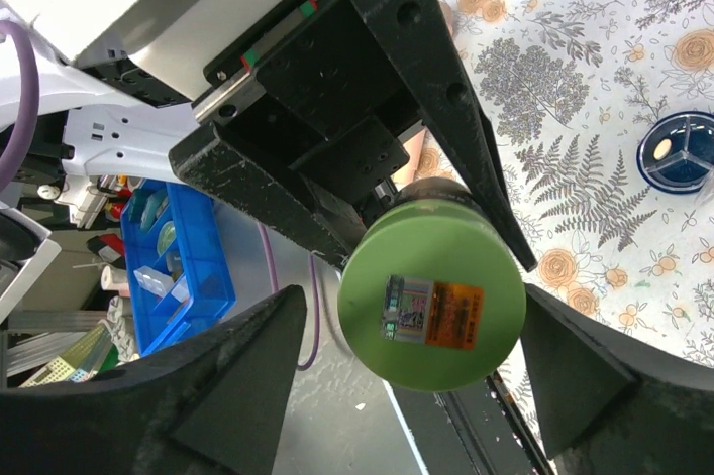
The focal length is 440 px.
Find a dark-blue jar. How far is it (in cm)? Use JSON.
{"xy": [642, 164], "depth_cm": 39.5}
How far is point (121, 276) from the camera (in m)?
1.957
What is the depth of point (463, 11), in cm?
56.5
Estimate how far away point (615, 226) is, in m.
0.416
